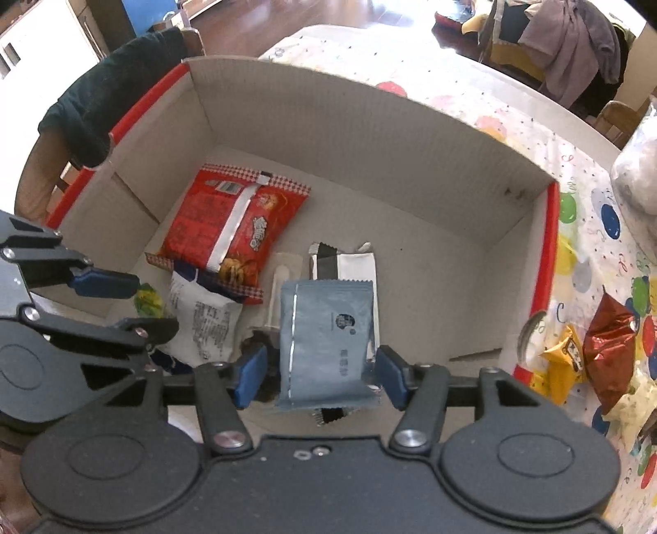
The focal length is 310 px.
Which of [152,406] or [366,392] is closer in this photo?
[152,406]

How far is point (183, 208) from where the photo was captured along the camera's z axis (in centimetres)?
21.4

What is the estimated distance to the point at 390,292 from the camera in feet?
0.74

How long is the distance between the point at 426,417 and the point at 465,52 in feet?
7.72

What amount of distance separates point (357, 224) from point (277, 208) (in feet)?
0.21

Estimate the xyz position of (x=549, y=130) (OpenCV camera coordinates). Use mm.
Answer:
(307, -203, 292)

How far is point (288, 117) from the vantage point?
8.16 inches

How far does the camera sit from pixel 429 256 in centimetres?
23.3

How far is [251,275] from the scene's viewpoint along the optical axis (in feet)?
0.69

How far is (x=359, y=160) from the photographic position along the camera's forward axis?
21.6cm

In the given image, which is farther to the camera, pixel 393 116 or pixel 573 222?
pixel 573 222

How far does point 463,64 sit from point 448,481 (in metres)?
0.49

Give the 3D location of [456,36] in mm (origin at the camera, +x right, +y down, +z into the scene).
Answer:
(952, -1731, 1505)

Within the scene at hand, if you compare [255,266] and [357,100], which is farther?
[255,266]

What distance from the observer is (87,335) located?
0.09m

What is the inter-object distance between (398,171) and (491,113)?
0.713 feet

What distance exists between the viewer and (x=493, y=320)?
161mm
